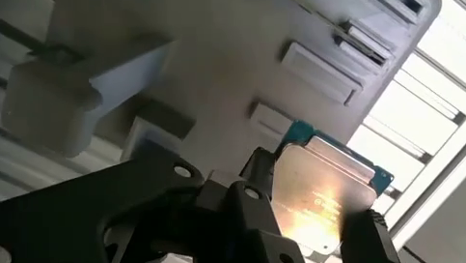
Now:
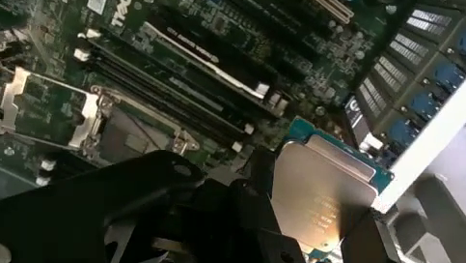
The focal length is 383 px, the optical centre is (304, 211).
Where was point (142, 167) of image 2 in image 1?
on the gripper
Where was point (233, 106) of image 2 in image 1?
out of view
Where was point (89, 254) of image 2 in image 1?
on the gripper
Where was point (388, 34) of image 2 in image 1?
out of view
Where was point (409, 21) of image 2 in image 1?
out of view
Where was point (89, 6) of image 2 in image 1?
out of view
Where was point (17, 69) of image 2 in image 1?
out of view
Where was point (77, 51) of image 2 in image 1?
out of view
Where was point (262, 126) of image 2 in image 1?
out of view
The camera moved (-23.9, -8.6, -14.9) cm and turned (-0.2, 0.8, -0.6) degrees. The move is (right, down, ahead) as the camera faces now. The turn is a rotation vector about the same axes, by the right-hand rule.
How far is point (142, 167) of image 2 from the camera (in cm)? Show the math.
Same point in image 1: it moves with the camera, so can't triangulate
Estimated depth ≈ 9.8 cm
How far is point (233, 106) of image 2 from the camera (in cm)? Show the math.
Same point in image 1: out of view, so can't triangulate
Estimated depth ≈ 34.0 cm
